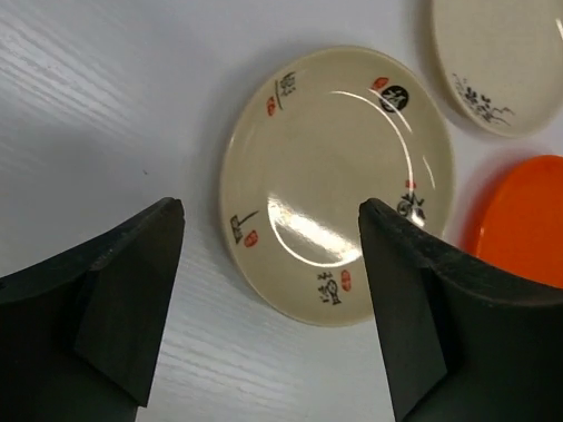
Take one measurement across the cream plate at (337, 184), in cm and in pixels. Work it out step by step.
Real size ~ 14.7 cm
Edge pixels: (248, 281), (417, 81)
Size in the image = sqrt((417 - 248)**2 + (281 - 81)**2) = 262 px
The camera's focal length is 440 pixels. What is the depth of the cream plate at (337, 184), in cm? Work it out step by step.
Depth = focal length * real size / size in the image = 440 * 14.7 / 262 = 24.7 cm
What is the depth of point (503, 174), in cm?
31.0
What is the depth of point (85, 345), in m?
0.08
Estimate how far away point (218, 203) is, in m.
0.21
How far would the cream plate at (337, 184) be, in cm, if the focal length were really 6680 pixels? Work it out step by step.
Depth = focal length * real size / size in the image = 6680 * 14.7 / 262 = 374.8 cm
